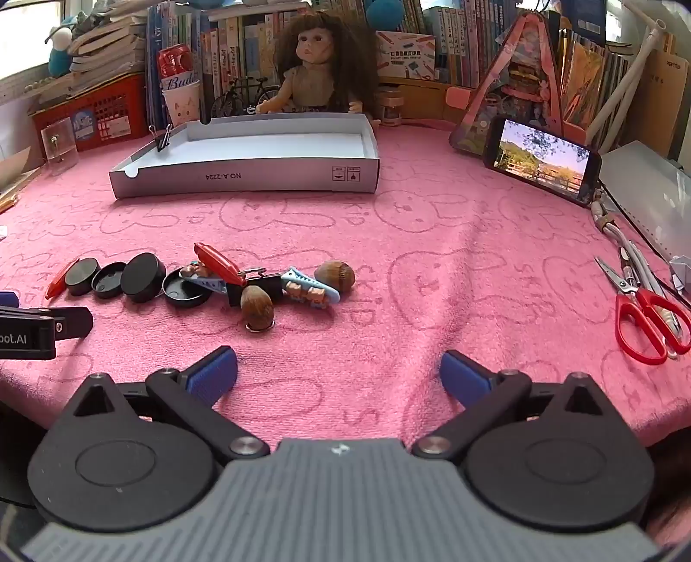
I want to know how far the surface at (280,54) is from the surface at (227,363). Answer in centimetres. Leave out the unit.
55.9
What's the camera's distance to the surface at (596,116), in centimetres? Leave out the unit.
47.0
What depth does the camera see the surface at (280,54) at, in centimetres? Leave out the unit.
47.4
How far off is the surface at (362,224) from whoever took this picture, in centimetres? Leave out the unit.
26.5
